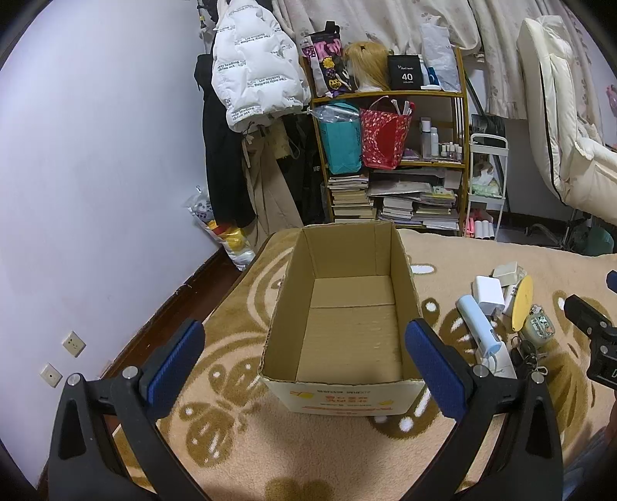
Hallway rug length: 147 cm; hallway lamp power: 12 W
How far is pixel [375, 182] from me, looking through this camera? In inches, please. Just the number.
44
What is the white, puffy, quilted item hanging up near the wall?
A puffer jacket
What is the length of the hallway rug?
147 cm
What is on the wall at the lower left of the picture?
Two wall outlets or socket plates
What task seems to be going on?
Small items are being packed into an open cardboard box.
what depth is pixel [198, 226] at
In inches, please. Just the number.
46
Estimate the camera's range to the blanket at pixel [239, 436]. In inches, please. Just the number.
9
